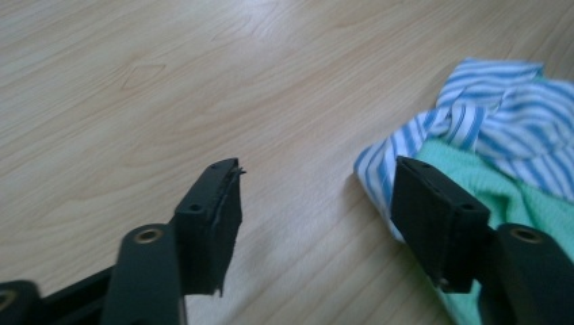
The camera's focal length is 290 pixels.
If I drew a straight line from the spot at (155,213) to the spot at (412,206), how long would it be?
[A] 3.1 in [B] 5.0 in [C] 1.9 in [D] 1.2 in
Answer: [B]
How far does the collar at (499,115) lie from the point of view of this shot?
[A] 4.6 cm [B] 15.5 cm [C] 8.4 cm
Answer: [B]
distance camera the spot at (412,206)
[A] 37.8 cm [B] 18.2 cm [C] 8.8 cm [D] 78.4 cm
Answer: [C]
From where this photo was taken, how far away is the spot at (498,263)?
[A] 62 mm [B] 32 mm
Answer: [A]
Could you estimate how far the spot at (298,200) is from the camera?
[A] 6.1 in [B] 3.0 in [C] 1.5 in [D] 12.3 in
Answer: [A]
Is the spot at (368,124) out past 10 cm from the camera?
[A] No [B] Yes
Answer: [B]
